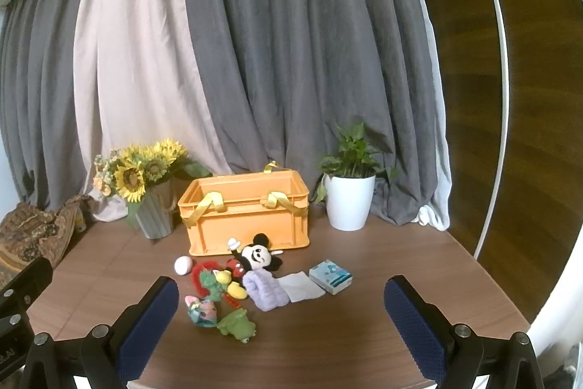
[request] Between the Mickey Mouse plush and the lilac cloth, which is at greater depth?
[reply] Mickey Mouse plush
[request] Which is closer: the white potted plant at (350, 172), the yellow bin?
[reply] yellow bin
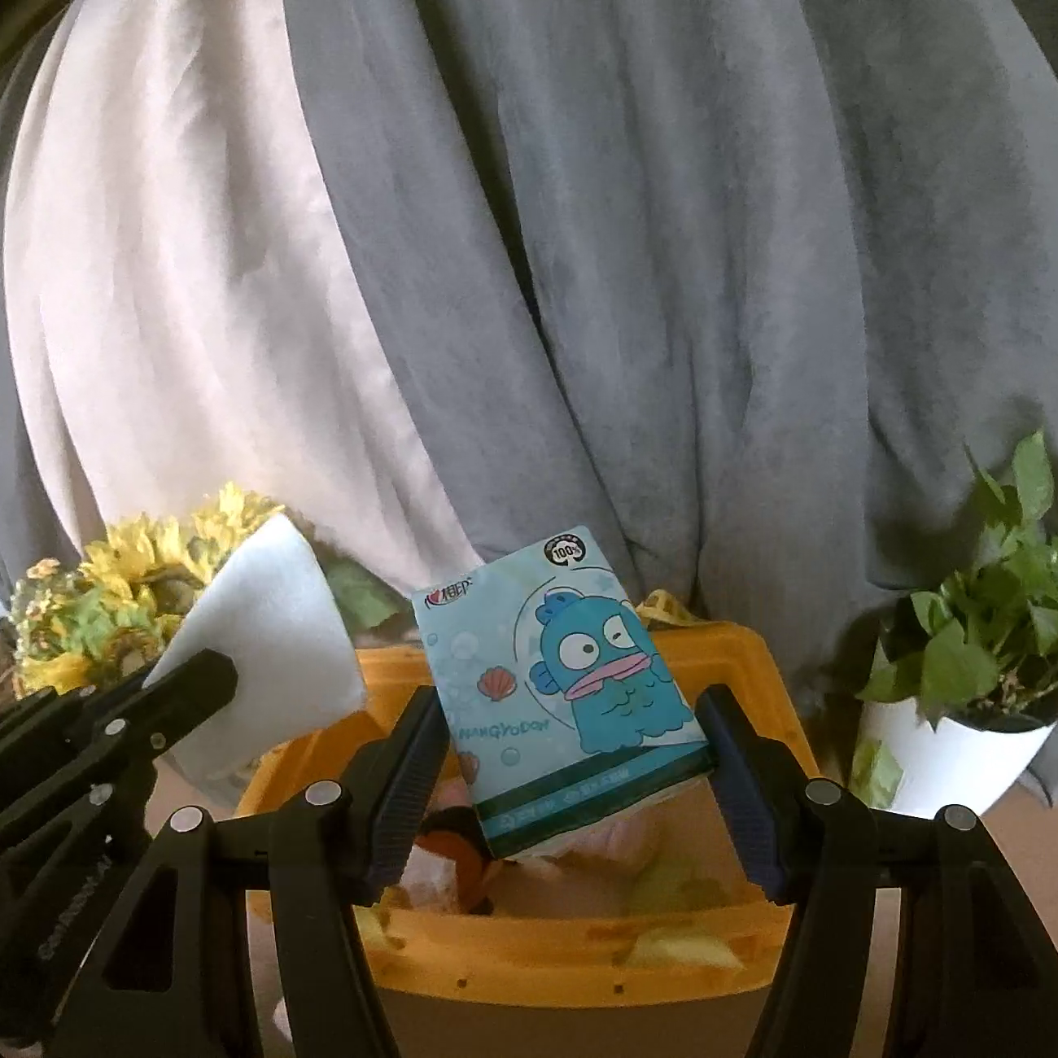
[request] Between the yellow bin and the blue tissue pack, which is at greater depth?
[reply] yellow bin
